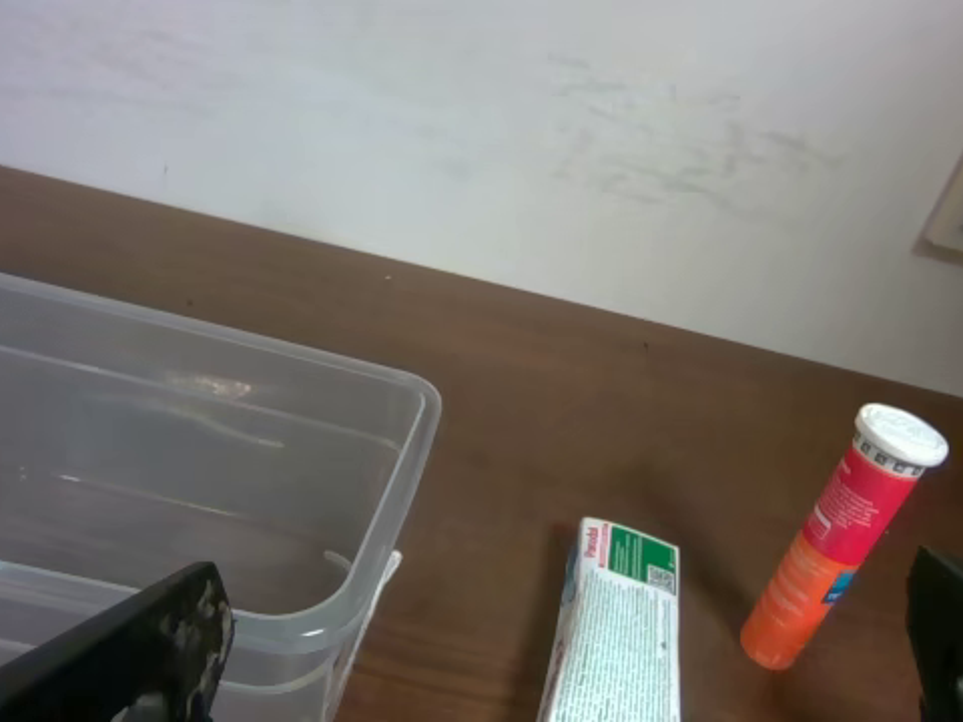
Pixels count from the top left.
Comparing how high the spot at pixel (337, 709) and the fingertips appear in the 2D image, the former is lower.
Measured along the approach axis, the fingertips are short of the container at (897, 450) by 135 millimeters.
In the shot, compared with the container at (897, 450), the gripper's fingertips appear lower.
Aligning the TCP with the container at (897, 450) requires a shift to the right.
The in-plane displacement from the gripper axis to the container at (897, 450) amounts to 132 millimeters right and 60 millimeters down.
